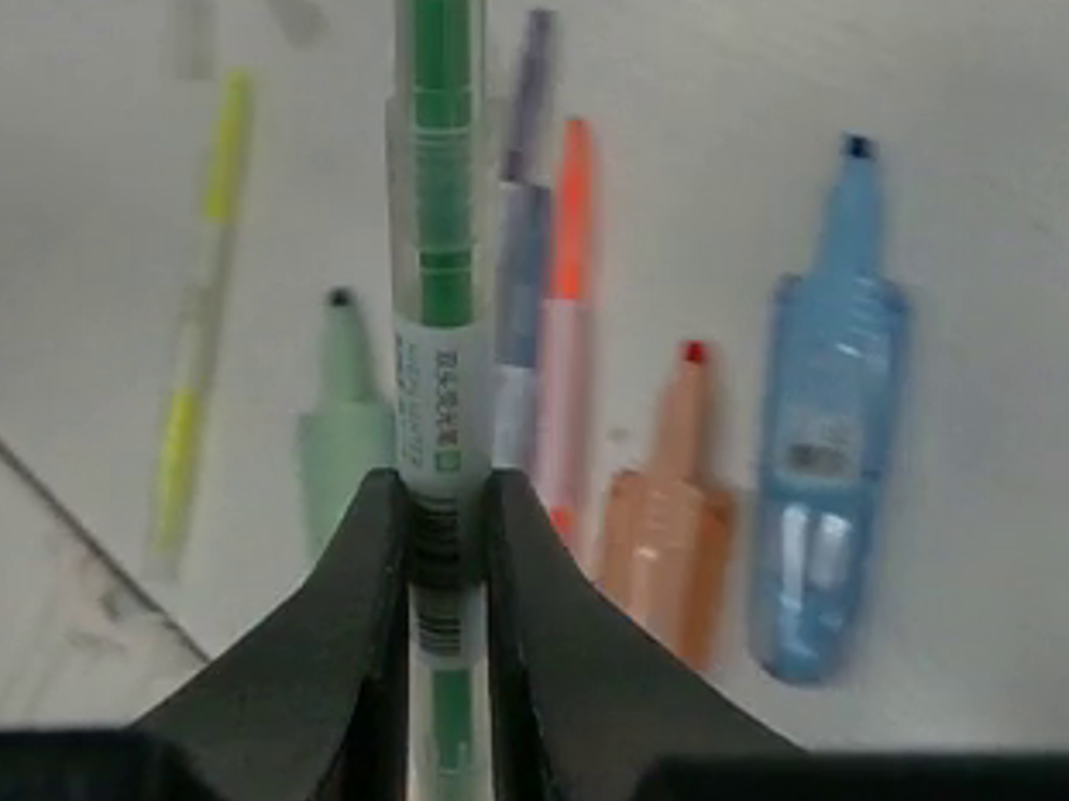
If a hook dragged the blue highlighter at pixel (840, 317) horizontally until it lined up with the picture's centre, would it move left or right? left
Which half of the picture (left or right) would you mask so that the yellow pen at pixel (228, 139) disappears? left
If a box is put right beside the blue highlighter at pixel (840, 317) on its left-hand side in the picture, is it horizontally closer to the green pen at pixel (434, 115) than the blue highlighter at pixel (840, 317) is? yes
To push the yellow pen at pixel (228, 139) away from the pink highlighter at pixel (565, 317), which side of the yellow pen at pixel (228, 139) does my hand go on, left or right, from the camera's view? right
